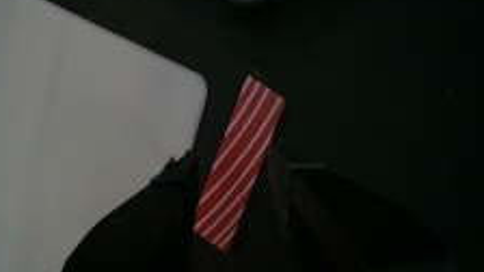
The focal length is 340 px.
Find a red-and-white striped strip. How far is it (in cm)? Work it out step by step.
Position in the image: (238, 165)
Opposite edges: (217, 157), (257, 172)
Size in the image = √((257 − 217)² + (172 − 157)²) = 43 px
Real size ≈ 2.5 cm
Depth = focal length × real size / size in the image = 340 × 2.5 / 43 = 19.8 cm
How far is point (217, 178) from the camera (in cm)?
20.1
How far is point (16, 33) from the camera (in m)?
0.220
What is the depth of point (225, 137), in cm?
20.2
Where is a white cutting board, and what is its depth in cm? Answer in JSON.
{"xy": [37, 96], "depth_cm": 21.7}
